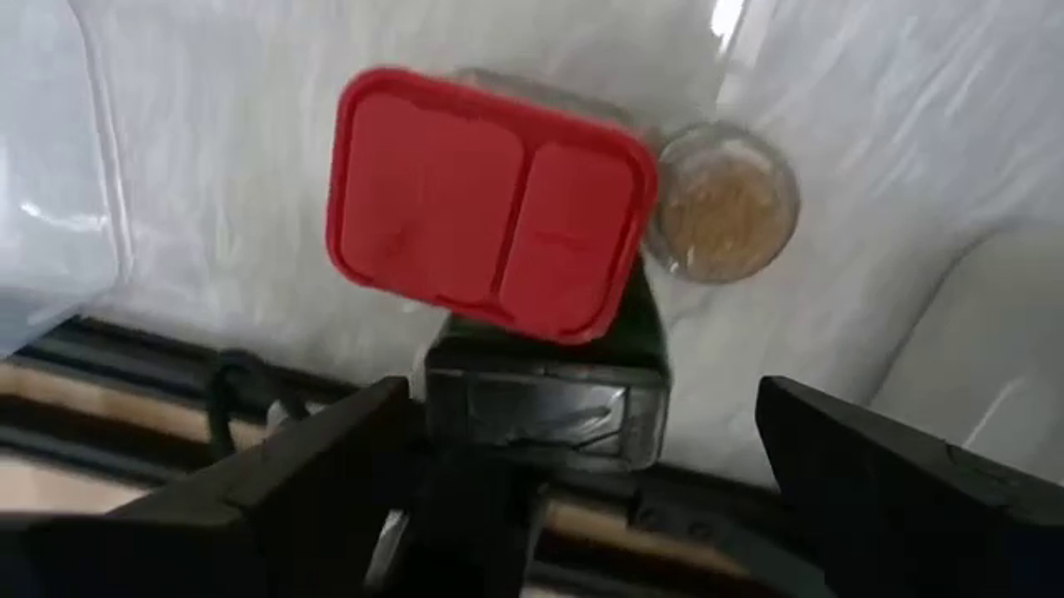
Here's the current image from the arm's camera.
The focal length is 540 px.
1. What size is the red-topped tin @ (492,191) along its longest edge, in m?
Probably 0.063 m.
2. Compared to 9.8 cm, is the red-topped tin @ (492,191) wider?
no
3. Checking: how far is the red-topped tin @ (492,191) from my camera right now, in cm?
The red-topped tin @ (492,191) sits about 10.3 cm away.
